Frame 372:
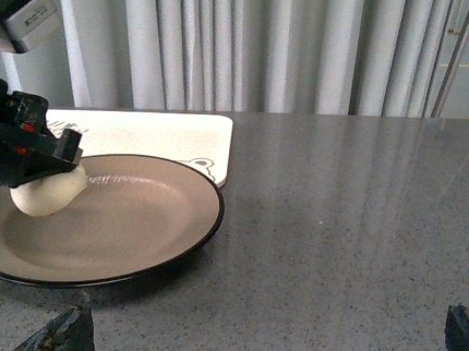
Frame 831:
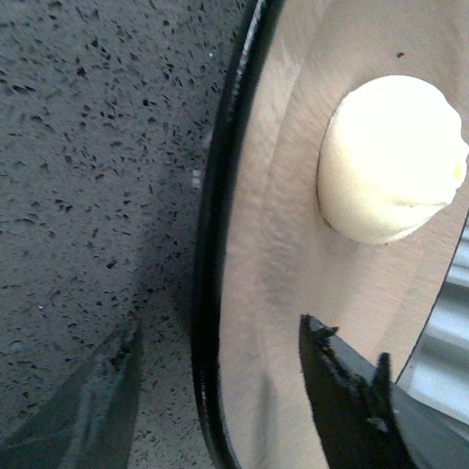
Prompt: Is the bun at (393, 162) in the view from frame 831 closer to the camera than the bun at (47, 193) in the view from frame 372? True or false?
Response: true

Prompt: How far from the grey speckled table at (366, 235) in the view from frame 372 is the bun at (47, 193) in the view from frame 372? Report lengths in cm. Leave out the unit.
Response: 30.6

